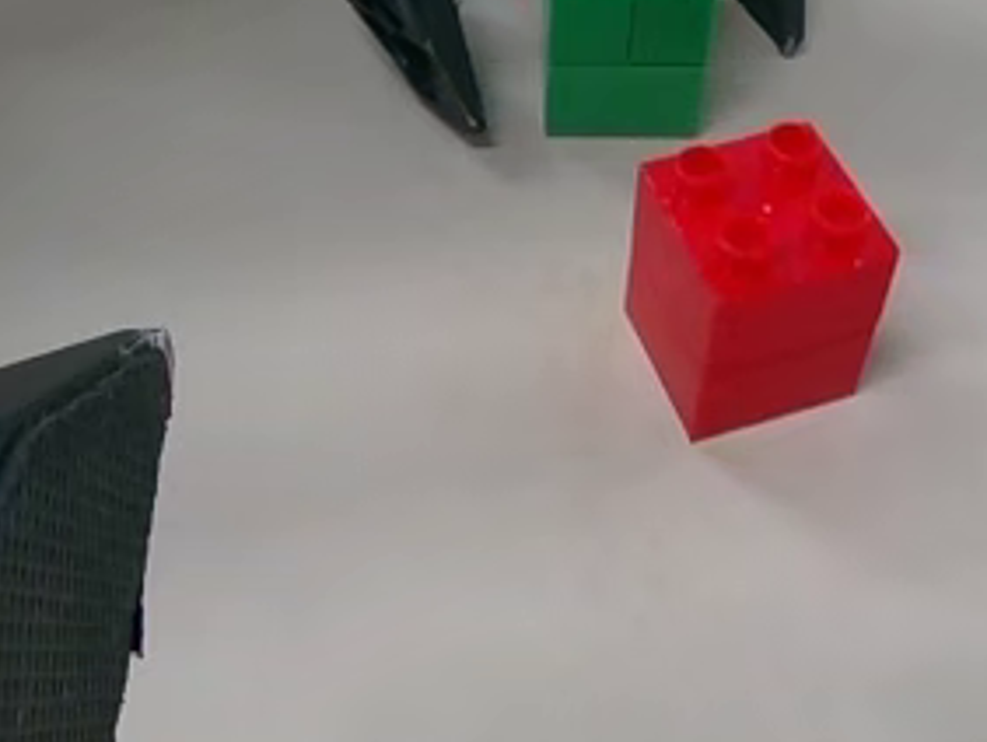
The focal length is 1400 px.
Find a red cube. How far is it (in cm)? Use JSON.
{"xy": [761, 271], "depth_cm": 20.9}
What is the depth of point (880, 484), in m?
0.229
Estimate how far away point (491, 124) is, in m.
0.283
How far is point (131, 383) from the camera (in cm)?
9.1
